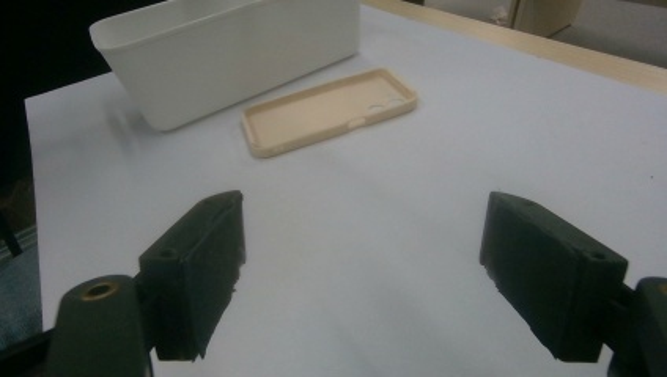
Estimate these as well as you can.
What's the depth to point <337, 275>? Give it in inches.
8.5 in
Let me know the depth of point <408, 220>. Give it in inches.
9.5 in
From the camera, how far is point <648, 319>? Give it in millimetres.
56 mm
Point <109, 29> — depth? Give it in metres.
0.340 m
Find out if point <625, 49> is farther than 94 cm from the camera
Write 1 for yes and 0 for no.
1
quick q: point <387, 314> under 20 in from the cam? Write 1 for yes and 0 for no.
1
